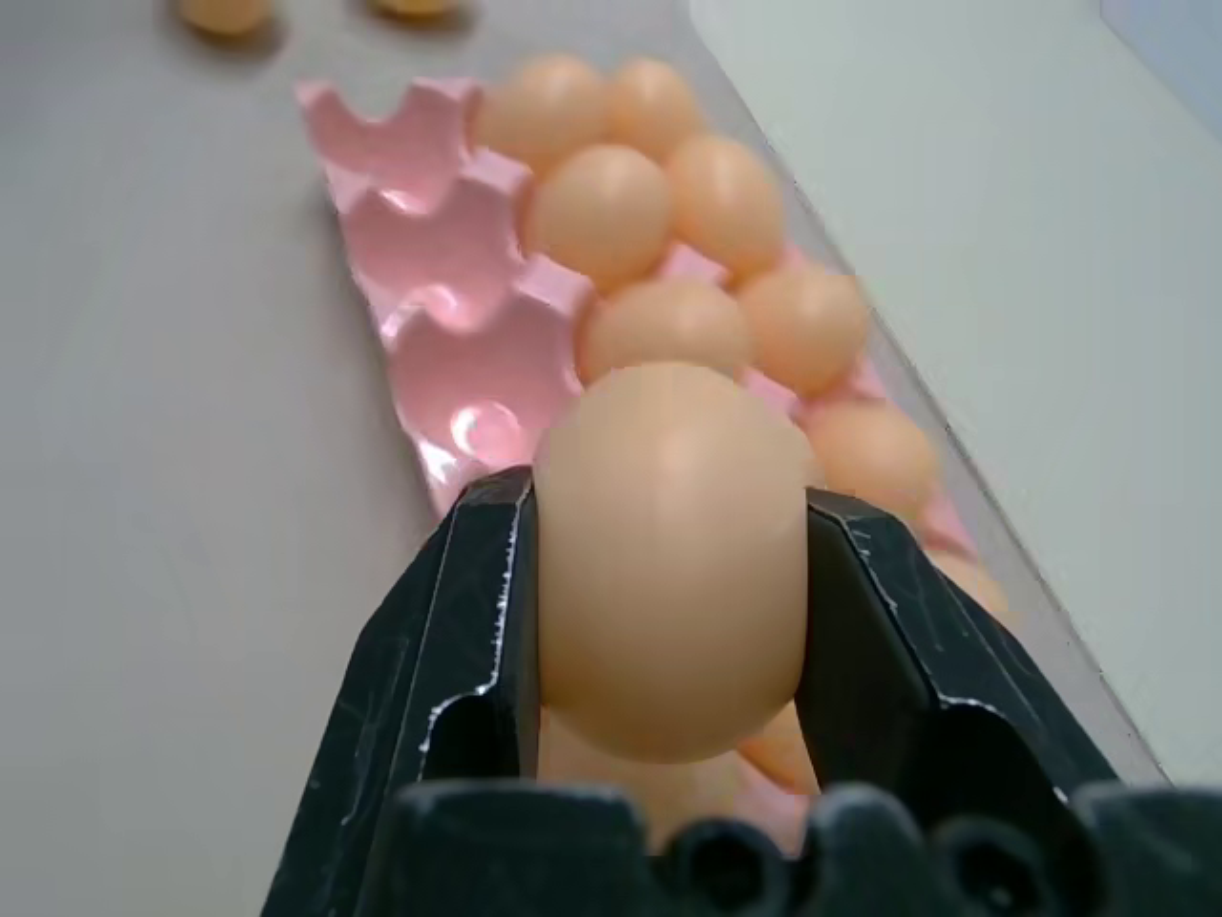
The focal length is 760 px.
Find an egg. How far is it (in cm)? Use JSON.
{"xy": [669, 556], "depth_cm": 8.0}
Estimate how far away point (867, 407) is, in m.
0.209
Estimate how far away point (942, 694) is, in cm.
6.2
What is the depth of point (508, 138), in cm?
22.6
